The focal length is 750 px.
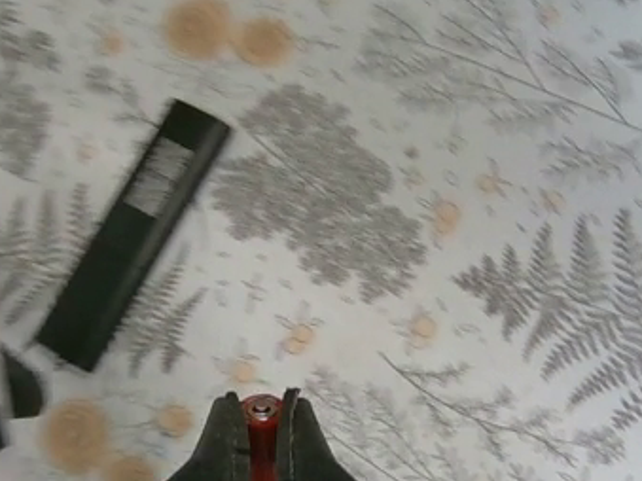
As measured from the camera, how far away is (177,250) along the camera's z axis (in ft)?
1.312

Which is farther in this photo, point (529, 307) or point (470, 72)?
point (470, 72)

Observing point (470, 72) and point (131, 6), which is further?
point (131, 6)

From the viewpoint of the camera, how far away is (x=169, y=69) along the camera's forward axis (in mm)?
429

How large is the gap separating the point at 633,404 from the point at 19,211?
33.9 centimetres

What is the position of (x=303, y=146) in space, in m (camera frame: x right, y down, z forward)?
(-0.010, -0.049, 0.405)

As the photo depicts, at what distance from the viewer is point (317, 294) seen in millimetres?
384

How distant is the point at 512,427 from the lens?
35.4 centimetres

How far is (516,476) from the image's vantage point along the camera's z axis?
1.142 ft

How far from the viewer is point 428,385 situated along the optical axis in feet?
1.196

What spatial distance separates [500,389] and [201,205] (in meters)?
0.182

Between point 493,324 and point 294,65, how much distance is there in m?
0.176

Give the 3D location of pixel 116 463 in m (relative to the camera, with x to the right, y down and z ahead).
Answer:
(-0.107, 0.116, 0.375)

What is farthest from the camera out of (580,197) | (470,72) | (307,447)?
(470,72)

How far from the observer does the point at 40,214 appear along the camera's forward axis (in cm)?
41.7

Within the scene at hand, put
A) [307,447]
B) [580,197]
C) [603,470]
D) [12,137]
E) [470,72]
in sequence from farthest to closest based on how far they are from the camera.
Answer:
[12,137] > [470,72] > [580,197] > [603,470] > [307,447]

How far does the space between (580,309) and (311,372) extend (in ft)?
0.440

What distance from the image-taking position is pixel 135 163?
0.401 meters

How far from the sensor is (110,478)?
373 millimetres

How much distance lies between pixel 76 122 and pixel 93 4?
7.3 centimetres

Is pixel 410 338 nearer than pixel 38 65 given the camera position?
Yes

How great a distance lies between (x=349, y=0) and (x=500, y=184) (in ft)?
0.436

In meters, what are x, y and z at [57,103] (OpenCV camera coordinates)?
(-0.153, -0.080, 0.433)
